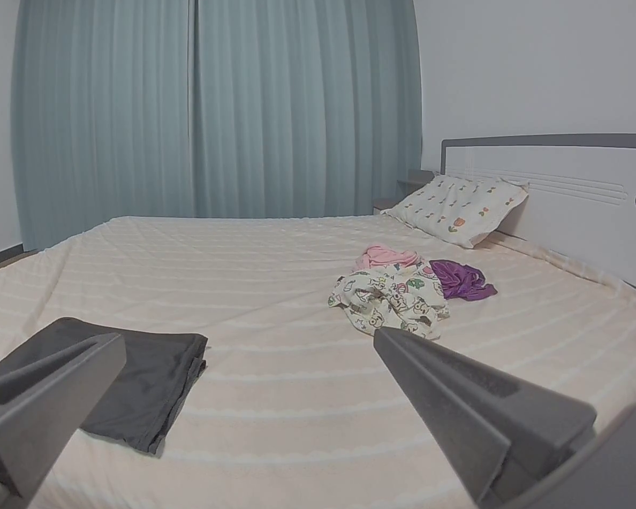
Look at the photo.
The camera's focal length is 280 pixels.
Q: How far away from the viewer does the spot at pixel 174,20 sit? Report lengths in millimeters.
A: Around 1284 mm.
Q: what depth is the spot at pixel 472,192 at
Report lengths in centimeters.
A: Around 125.4 cm.
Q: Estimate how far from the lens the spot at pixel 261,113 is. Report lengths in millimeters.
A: Around 1638 mm.
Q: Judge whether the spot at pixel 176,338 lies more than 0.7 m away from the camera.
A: No.
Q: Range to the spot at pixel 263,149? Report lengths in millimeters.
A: Around 1721 mm.
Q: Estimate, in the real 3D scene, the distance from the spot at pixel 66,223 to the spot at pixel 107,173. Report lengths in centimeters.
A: Around 61.3 cm.
